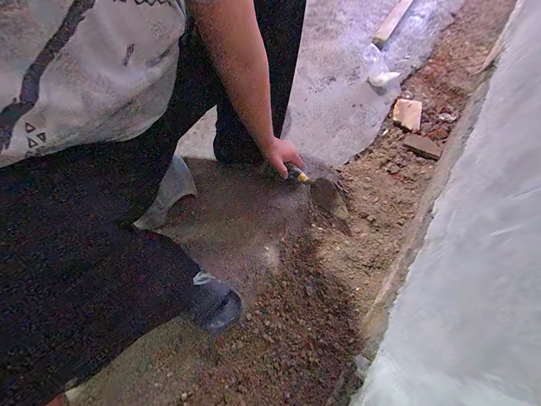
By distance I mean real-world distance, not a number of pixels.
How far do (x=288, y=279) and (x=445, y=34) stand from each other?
145.8 cm

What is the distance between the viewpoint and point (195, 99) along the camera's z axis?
51.6cm

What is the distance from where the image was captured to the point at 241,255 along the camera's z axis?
2.168ft

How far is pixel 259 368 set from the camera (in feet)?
1.838

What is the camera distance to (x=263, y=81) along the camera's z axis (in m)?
0.479

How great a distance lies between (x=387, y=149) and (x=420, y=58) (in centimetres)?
51.7

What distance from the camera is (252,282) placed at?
63.0 centimetres

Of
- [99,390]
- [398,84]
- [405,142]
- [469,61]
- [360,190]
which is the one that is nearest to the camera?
[99,390]

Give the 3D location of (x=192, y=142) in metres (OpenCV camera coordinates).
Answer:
(-0.268, -0.208, 0.813)

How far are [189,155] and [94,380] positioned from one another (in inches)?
24.51

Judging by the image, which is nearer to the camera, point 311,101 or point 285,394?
point 285,394

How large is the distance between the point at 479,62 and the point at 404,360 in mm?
1294

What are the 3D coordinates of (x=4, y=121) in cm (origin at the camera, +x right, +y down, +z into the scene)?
(-20.1, -6.1, 17.9)

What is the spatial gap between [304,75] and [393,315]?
915 mm

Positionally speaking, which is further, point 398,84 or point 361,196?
point 398,84

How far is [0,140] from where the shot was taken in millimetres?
181

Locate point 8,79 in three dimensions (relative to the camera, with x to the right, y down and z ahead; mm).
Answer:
(-189, -89, 172)

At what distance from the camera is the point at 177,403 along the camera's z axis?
20.35 inches

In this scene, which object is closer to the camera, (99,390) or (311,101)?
(99,390)

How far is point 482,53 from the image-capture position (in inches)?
42.33

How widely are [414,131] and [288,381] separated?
0.901m

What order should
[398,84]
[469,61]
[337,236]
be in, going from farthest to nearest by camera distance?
[469,61] → [398,84] → [337,236]

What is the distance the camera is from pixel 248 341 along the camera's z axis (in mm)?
579
